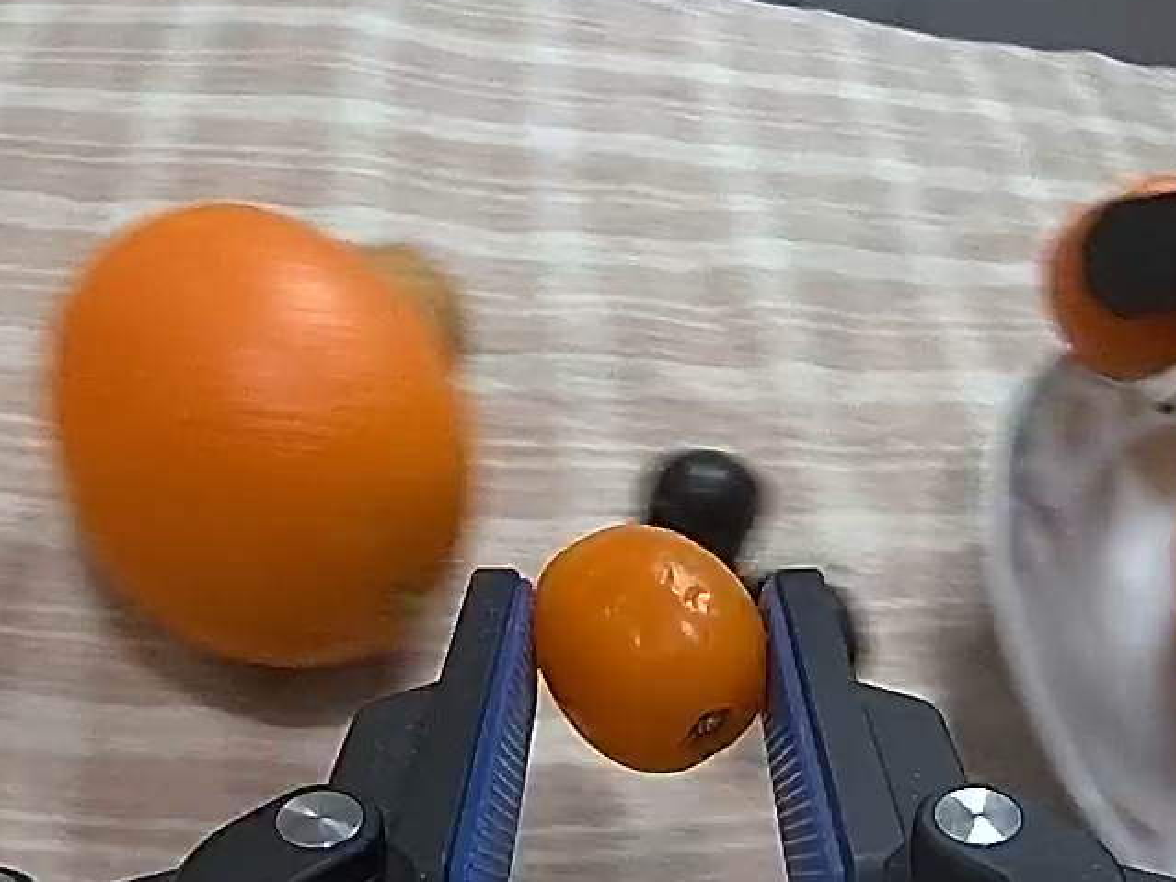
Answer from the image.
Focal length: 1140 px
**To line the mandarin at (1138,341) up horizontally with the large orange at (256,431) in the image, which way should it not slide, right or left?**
right

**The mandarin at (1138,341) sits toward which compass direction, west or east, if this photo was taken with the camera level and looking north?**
east

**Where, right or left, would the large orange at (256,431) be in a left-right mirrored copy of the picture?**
right

